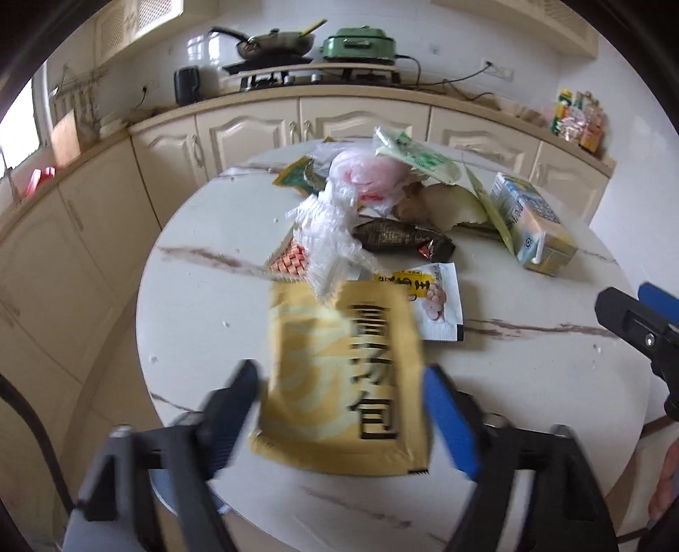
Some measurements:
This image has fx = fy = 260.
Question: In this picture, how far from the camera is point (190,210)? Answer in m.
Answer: 0.282 m

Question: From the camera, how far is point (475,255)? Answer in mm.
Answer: 232 mm

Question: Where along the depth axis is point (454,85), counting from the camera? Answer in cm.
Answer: 97.6 cm

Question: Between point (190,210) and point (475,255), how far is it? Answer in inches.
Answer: 12.8 in

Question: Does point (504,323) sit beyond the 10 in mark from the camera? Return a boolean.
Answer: False

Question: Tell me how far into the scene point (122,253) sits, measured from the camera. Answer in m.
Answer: 0.969 m

